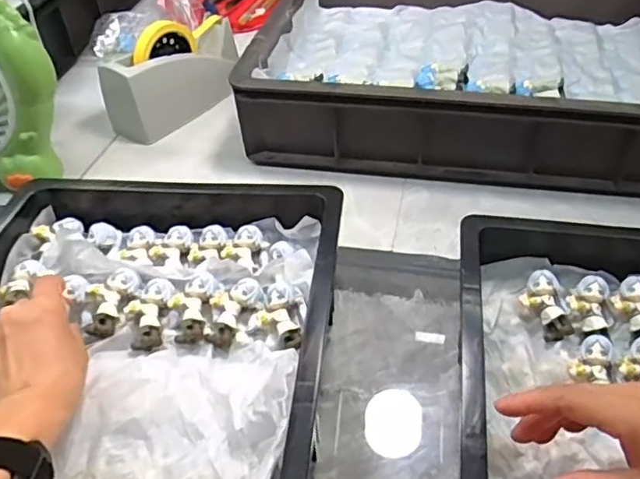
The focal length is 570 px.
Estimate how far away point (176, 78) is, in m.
0.69
